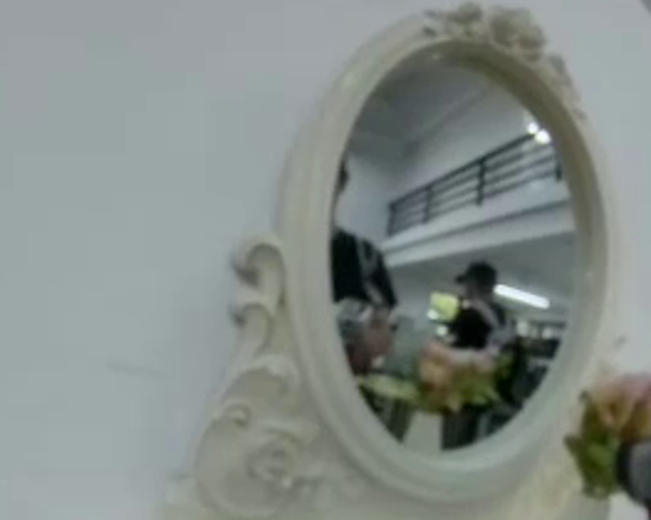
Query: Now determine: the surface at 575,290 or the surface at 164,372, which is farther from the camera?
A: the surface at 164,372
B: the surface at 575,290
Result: B
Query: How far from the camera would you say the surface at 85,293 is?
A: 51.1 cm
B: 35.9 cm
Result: B
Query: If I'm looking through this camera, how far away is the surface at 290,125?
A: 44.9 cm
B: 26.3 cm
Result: A
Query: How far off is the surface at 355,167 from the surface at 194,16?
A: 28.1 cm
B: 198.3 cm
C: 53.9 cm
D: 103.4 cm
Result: A
